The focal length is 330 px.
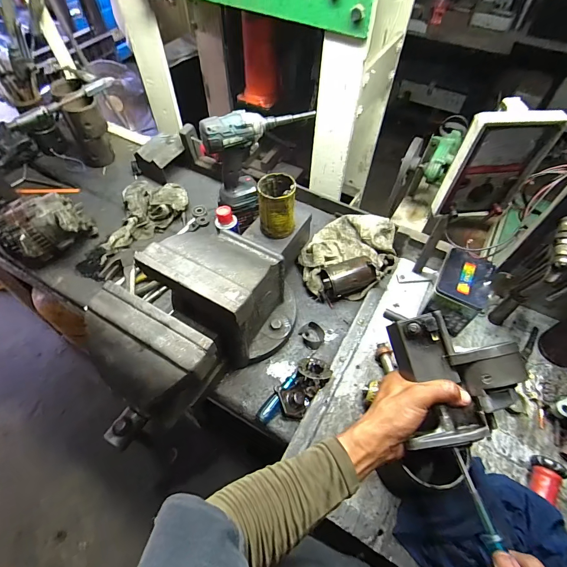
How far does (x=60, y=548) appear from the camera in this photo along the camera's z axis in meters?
1.209

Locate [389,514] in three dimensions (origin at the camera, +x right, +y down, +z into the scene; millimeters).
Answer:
(173, 379, 547)

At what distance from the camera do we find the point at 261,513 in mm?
335

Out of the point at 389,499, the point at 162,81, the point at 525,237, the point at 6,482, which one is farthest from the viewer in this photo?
the point at 6,482

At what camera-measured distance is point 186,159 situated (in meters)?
1.060

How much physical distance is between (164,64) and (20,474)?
1.573 meters

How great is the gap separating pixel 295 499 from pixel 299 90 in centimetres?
121.1

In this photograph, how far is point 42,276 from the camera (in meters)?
0.855

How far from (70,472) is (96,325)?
1.198 m

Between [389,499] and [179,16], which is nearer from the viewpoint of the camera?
[389,499]

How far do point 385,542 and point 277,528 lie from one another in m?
0.303

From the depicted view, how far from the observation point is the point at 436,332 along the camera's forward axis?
0.403 m

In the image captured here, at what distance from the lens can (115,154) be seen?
1115mm

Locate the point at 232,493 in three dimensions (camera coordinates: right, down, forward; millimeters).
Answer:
(-53, 221, 351)

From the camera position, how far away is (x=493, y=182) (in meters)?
0.541

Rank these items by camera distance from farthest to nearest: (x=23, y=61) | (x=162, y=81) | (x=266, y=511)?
(x=162, y=81) → (x=23, y=61) → (x=266, y=511)

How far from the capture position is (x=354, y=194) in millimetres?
1404

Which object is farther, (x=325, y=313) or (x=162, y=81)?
(x=162, y=81)

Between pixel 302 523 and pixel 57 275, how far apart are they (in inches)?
32.63

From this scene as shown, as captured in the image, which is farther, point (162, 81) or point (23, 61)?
point (162, 81)

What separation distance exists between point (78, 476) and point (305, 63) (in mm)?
1720

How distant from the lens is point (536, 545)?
0.479m

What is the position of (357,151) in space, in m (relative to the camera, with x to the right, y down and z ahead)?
(0.288, -0.510, 1.293)
